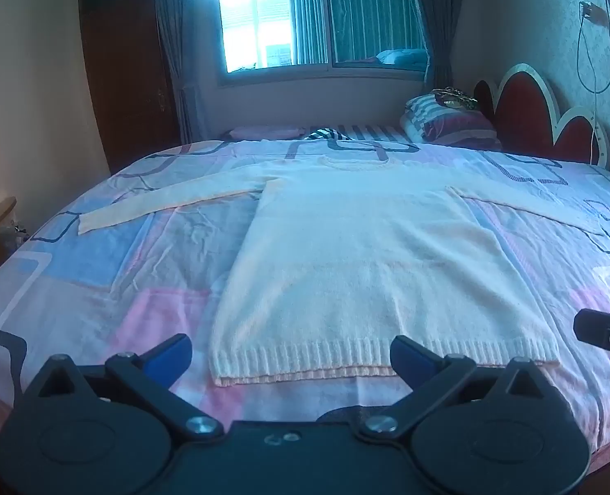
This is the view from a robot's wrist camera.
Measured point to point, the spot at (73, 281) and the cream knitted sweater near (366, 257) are 15.9 inches apart.
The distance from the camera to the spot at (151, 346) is 10.3 inches.
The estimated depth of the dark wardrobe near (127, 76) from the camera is 75.8 inches.
